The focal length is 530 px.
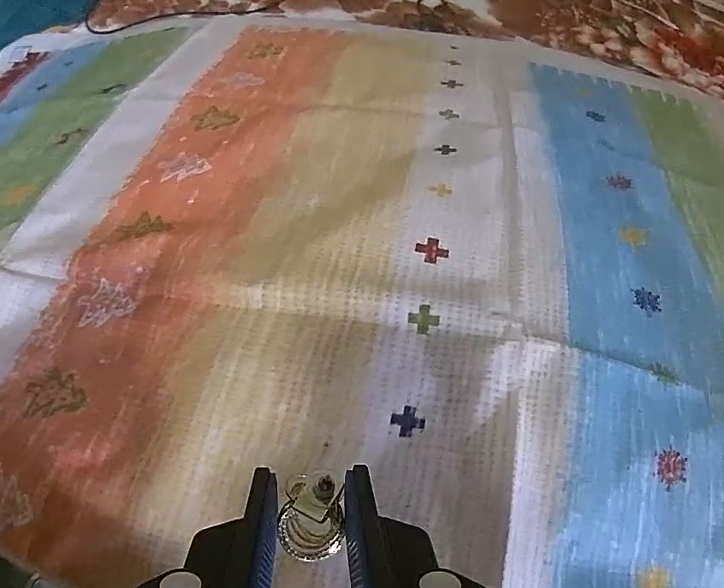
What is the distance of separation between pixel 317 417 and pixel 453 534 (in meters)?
0.09

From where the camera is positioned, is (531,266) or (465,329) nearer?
(465,329)

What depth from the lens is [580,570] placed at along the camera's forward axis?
0.20m

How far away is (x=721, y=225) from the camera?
360 millimetres

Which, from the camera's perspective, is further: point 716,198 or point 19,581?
point 716,198

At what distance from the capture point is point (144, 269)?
310 millimetres

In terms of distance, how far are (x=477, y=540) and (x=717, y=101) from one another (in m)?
0.62

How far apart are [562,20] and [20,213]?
656 mm

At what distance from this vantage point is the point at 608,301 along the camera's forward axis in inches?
11.63

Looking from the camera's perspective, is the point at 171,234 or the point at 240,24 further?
the point at 240,24

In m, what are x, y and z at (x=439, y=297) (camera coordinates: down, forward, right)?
(0.001, 0.290, 0.043)

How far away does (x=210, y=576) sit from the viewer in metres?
0.07

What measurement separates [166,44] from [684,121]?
1.891 feet

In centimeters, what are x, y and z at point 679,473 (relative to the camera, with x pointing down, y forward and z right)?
(8.5, 22.2, 16.5)

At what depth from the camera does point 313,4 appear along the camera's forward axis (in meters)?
0.61

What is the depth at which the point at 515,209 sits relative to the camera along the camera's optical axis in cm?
34.4

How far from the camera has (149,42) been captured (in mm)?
547
